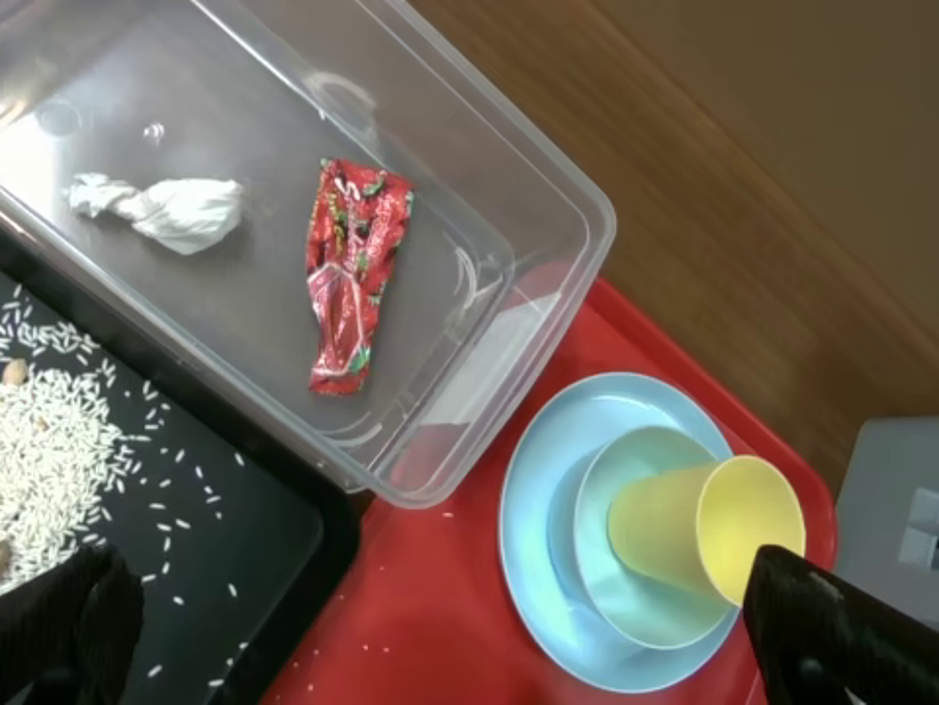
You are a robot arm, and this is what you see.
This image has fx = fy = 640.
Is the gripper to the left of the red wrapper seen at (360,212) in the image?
no
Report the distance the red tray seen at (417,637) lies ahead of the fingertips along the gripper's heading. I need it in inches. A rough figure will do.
about 6 inches
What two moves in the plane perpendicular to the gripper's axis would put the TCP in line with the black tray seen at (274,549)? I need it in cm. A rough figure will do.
left by 8 centimeters, down by 16 centimeters
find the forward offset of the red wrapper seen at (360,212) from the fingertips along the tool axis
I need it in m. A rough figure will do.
about 0.29 meters
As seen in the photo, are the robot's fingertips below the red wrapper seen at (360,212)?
yes
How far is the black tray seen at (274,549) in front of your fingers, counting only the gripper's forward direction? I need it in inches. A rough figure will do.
about 7 inches
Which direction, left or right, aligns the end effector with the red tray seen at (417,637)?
left
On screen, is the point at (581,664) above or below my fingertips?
below
